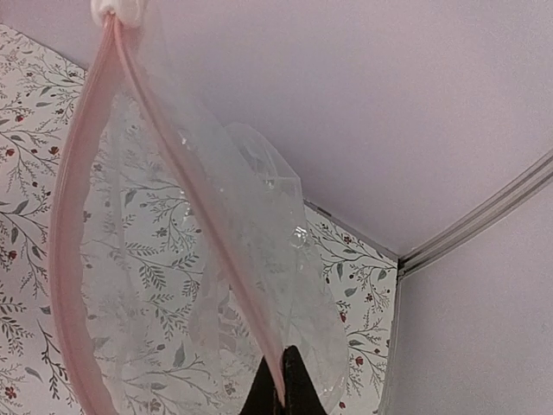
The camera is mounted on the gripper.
1. Please report the distance between the lens and point x=149, y=224.
35.7 cm
2. How far into the scene is point x=220, y=316, counting from the camera?
33.5 cm
3. Depth of point x=442, y=316 from the viewer?
42.2 cm
